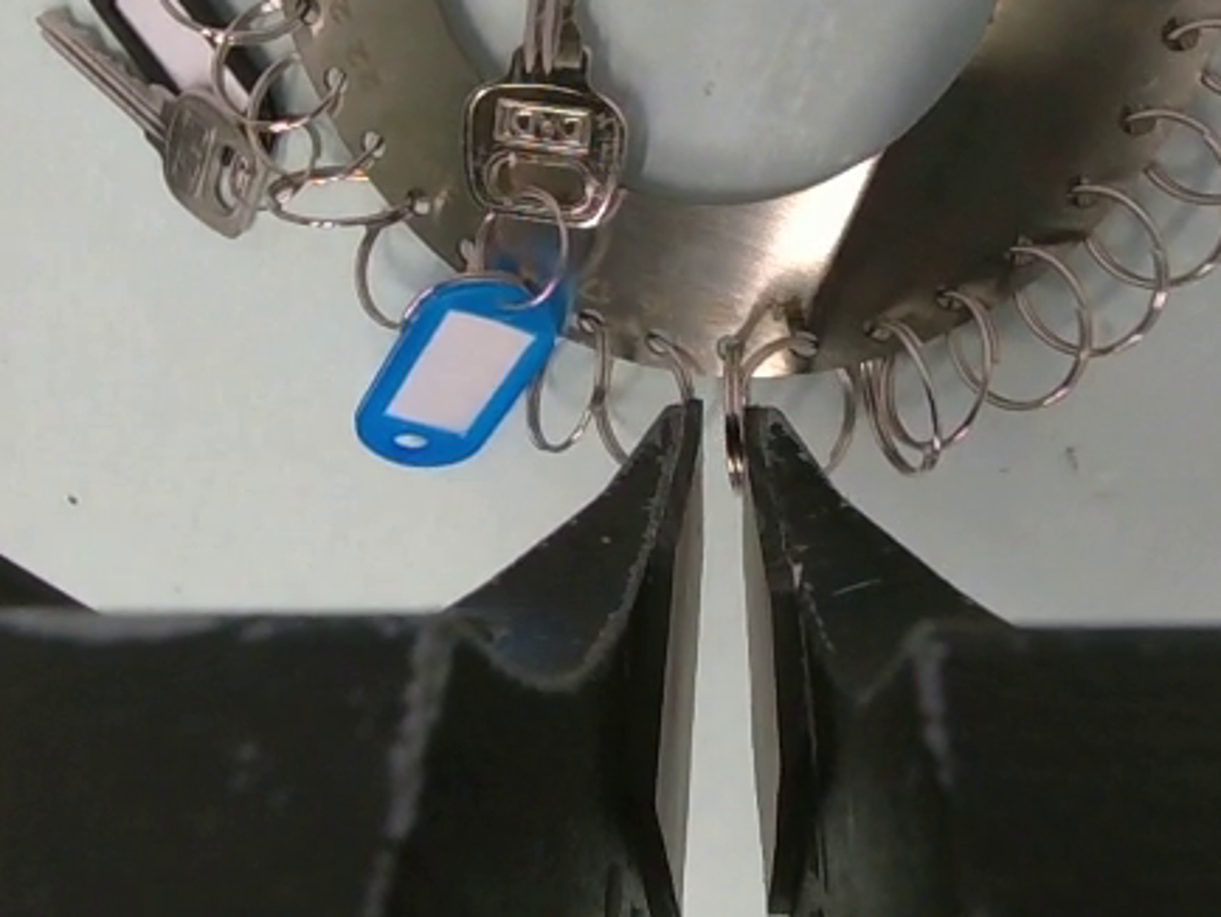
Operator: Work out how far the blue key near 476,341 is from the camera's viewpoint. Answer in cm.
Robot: Around 17.3 cm.
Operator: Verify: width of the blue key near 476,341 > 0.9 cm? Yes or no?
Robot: Yes.
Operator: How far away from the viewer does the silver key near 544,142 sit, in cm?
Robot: Around 16.5 cm.
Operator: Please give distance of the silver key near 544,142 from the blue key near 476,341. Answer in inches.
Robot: Around 1.3 in.
